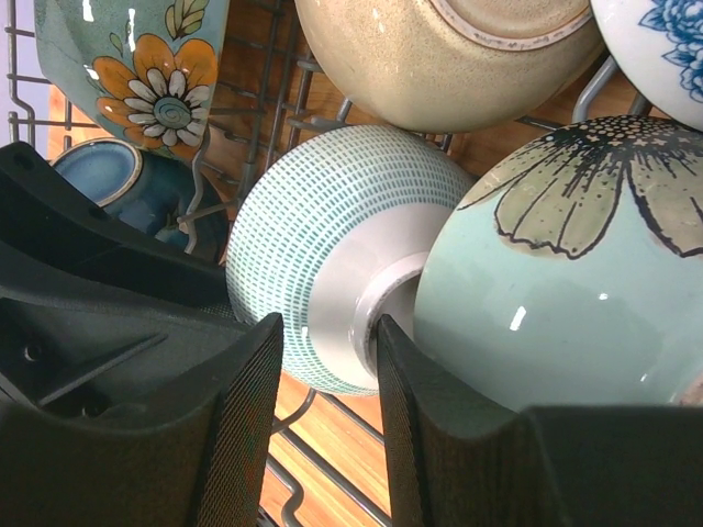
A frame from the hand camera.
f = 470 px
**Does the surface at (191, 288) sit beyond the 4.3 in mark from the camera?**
yep

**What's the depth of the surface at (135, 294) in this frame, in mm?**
about 166 mm

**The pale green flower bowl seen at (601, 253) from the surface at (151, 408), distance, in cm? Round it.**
about 10 cm

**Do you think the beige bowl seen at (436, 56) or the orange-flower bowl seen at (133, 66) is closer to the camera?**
the beige bowl

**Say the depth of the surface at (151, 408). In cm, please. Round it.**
about 7 cm

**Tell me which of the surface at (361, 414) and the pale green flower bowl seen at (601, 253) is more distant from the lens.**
the surface at (361, 414)

